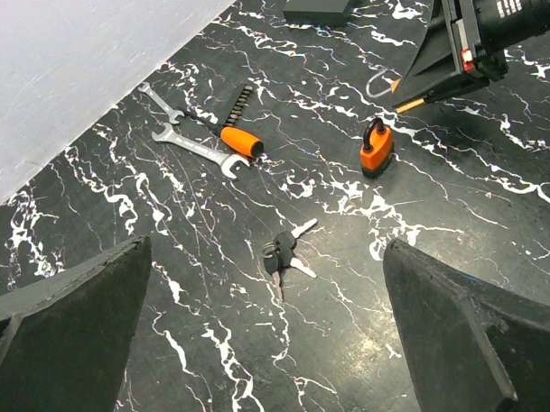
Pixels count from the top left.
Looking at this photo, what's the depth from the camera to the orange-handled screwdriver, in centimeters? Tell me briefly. 49.2 cm or so.
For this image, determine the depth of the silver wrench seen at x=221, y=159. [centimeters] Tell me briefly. 51.6 cm or so.
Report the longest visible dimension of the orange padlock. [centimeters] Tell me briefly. My estimate is 6.7 cm.
